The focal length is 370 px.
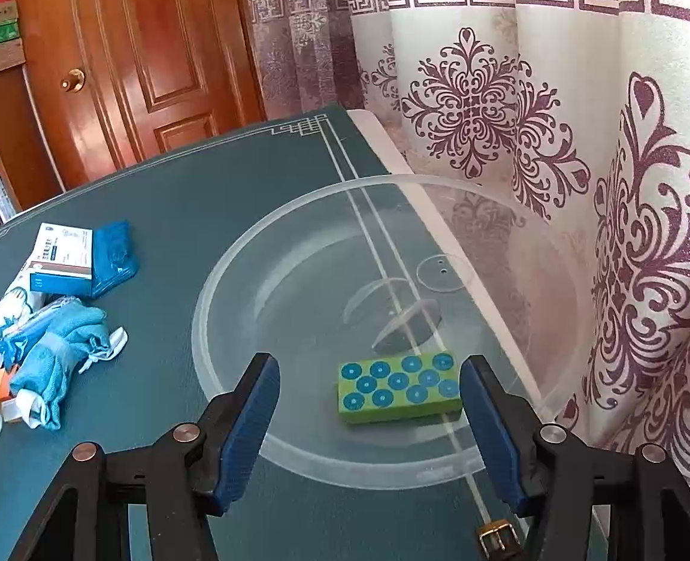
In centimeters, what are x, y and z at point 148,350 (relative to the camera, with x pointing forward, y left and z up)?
(23.2, 14.0, -5.0)

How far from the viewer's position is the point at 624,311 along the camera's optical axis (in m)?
0.106

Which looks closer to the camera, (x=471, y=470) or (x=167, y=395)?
(x=471, y=470)

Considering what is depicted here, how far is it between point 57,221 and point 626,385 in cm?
65.9

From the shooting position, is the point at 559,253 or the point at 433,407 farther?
the point at 559,253

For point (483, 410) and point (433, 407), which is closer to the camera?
point (483, 410)

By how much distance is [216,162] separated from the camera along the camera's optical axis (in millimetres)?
453

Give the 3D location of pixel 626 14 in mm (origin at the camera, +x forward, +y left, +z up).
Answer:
(63, -83, 79)

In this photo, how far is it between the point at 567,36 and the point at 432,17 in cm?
14.3

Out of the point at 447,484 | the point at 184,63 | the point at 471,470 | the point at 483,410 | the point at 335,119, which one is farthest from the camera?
the point at 184,63

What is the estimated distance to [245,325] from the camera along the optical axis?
226 millimetres

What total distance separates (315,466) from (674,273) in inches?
5.67

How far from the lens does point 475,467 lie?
0.389 feet

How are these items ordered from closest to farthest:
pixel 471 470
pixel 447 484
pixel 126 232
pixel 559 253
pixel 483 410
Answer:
pixel 483 410 < pixel 471 470 < pixel 447 484 < pixel 559 253 < pixel 126 232

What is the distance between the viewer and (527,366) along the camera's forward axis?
0.593ft

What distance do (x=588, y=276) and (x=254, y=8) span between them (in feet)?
1.957

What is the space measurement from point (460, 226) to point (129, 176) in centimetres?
49.2

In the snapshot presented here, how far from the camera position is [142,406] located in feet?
0.649

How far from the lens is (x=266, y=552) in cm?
13.2

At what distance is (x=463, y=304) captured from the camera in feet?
0.719

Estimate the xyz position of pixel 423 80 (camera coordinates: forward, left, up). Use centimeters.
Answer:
(28.0, -6.6, 17.2)

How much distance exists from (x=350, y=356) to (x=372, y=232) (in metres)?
0.115

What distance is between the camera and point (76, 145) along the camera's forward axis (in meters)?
0.883
